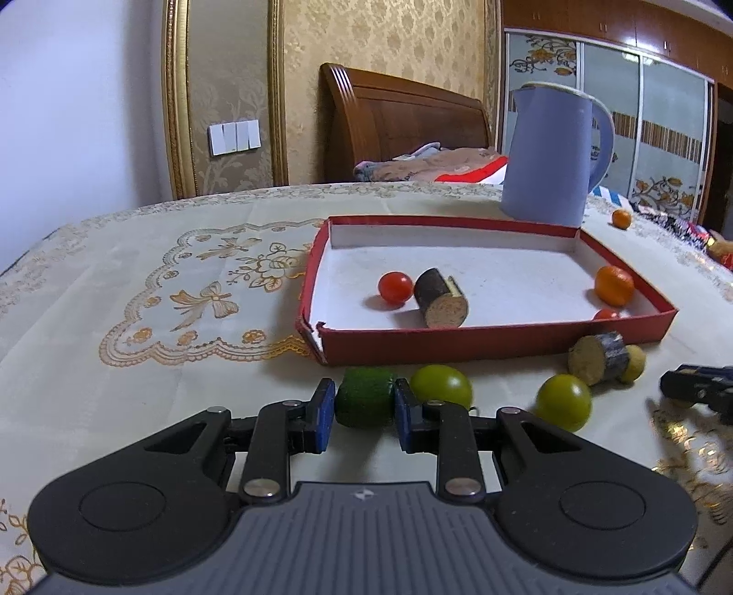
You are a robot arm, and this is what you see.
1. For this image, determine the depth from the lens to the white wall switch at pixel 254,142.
92.6 cm.
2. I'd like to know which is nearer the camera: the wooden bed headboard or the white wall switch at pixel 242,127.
The white wall switch.
